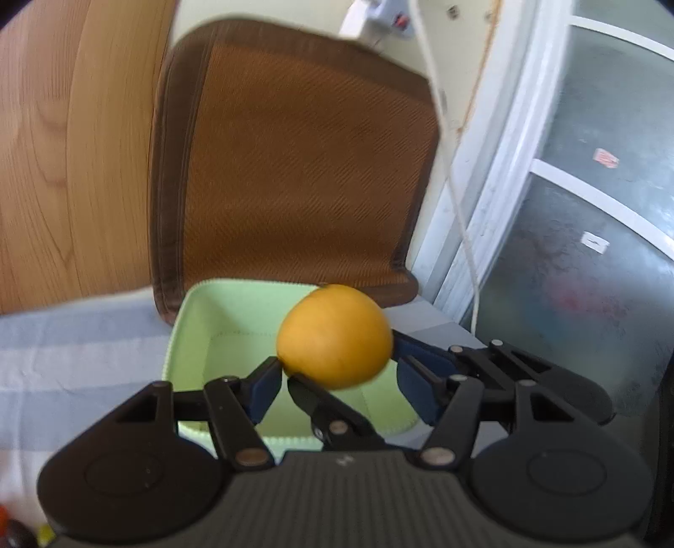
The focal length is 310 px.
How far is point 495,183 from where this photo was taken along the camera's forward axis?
443mm

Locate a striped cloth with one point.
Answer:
[76,350]

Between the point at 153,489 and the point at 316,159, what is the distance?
1.123 feet

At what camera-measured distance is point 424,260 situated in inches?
22.01

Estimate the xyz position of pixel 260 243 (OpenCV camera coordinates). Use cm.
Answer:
(-9.8, -5.4, 35.6)

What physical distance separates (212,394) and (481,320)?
19.95 inches

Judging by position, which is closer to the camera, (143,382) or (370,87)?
(143,382)

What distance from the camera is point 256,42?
0.686 ft

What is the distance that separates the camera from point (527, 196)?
405 mm

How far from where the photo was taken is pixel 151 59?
0.602 feet

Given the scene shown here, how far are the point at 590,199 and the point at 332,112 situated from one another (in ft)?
1.171

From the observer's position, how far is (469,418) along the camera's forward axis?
73 millimetres

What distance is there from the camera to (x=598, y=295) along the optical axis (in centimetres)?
33.0

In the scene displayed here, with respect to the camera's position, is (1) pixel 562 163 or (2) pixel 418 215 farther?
(2) pixel 418 215

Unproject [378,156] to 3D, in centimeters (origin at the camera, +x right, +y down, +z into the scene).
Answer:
(4.3, -17.1, 37.5)

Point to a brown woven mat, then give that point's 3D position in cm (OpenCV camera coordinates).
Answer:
(303, 169), at (-4.6, -13.4, 33.0)

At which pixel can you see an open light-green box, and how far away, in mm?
[192, 337], 234 mm

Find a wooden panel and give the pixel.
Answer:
(63, 148)

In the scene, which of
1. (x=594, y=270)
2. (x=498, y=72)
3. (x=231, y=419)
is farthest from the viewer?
(x=498, y=72)

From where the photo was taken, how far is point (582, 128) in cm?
30.8

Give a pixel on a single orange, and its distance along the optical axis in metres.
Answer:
(335,335), 0.137 metres

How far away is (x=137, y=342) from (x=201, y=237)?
0.424 feet
